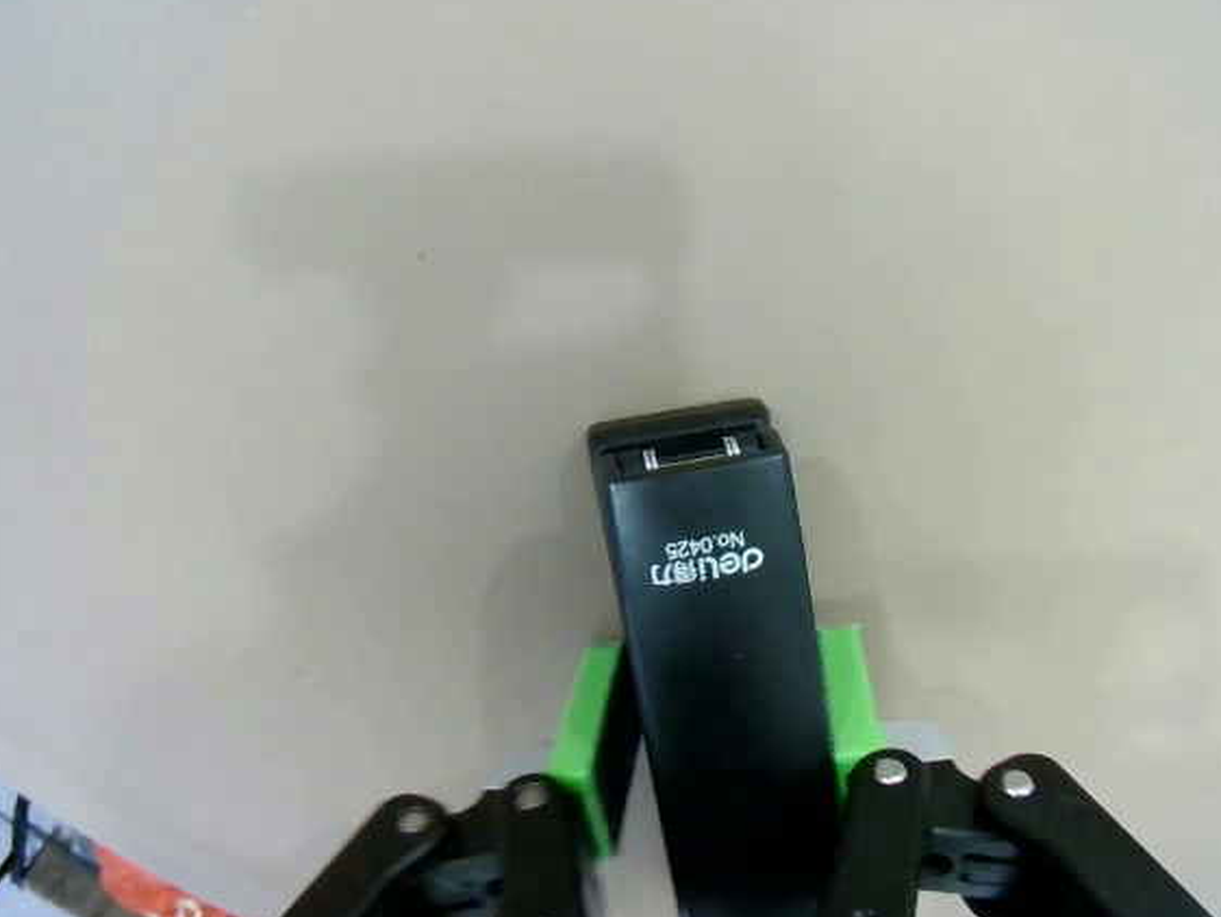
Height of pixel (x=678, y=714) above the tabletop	5 centimeters.
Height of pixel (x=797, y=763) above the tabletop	5 centimeters.
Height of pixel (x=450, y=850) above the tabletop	6 centimeters.
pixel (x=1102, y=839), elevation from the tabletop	8 centimeters.
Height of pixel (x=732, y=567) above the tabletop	4 centimeters.
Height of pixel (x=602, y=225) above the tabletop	0 centimeters.
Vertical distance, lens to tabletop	14 centimeters.
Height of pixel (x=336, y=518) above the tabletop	0 centimeters.
